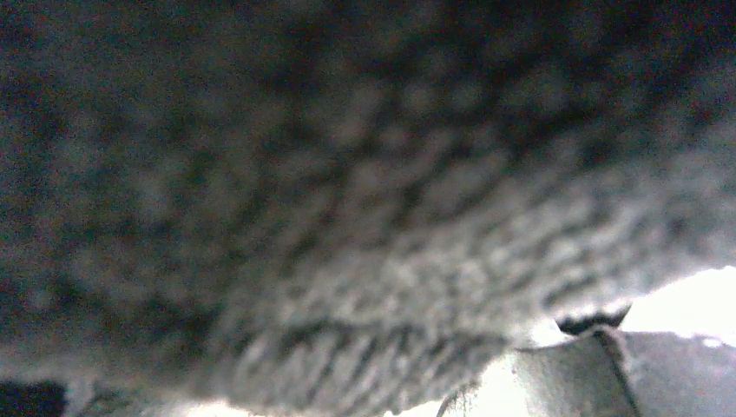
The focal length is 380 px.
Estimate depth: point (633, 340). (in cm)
3.3cm
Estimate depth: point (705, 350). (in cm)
3.2cm
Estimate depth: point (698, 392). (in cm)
3.0cm
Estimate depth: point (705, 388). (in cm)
3.0cm
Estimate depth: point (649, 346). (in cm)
3.2cm
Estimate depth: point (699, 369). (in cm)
3.1cm
